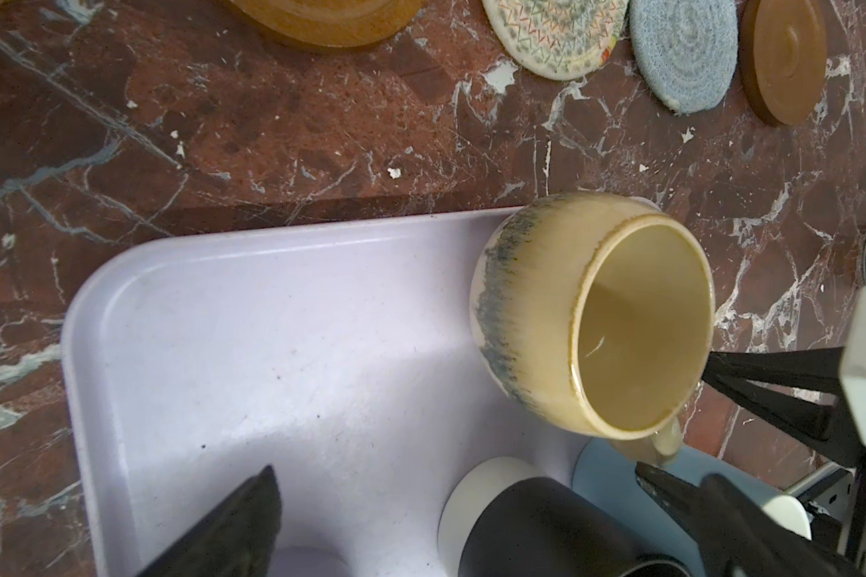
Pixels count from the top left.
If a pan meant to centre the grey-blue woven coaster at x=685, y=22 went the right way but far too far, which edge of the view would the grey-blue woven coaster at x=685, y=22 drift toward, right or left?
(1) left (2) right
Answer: 1
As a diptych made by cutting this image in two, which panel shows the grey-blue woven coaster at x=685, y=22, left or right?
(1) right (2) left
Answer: 1
